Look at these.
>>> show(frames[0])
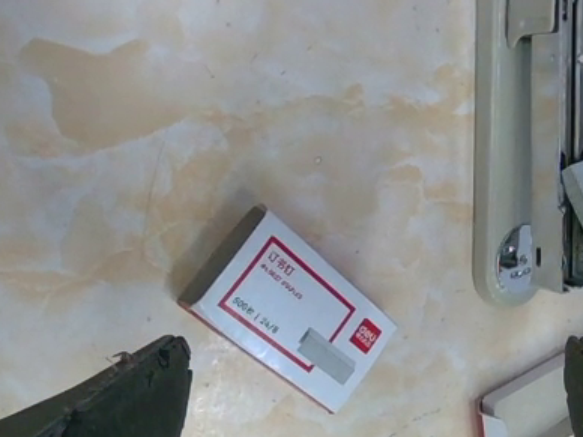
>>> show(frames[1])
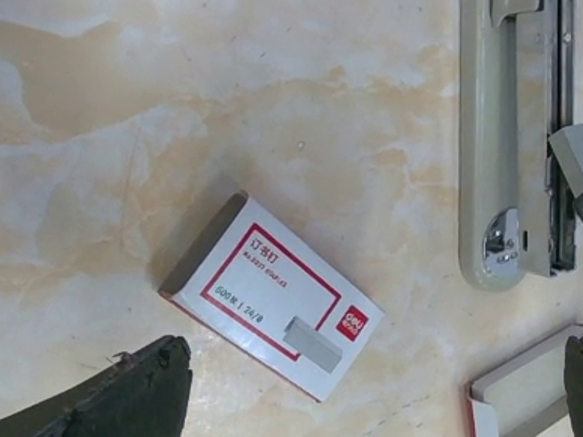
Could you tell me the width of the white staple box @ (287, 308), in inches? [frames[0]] 1.5 inches.
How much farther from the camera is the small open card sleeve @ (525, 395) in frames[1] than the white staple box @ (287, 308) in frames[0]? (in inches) 3.2 inches.
